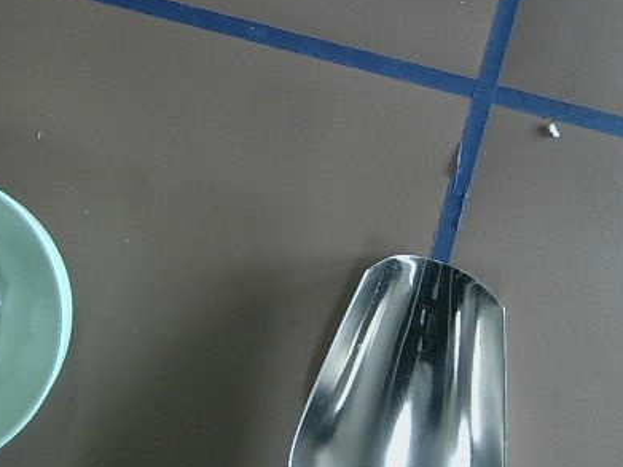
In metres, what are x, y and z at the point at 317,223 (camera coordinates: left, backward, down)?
(-0.003, -0.377, -0.005)

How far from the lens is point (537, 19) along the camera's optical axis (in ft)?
1.219

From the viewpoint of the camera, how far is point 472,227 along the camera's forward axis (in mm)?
375

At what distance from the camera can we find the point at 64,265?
381 millimetres

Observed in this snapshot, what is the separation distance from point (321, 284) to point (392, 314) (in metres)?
0.041

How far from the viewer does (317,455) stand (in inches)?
13.75

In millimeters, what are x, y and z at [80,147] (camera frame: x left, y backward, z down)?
(120, -380, -45)

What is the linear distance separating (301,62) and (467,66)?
0.279ft

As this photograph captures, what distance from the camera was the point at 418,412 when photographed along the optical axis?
1.158 ft

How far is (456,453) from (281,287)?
0.115 m

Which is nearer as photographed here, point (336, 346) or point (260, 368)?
point (336, 346)

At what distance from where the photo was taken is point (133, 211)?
0.380 meters

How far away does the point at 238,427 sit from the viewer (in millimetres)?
380

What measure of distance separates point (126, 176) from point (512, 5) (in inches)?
8.53

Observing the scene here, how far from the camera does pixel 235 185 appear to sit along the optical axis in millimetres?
378

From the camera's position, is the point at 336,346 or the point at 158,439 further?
the point at 158,439

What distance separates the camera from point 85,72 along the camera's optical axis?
0.379 m

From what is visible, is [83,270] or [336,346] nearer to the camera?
[336,346]

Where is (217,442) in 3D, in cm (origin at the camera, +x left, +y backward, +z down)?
(4.8, -38.1, 10.6)

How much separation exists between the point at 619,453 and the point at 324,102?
0.230m

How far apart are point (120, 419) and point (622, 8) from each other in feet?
1.086
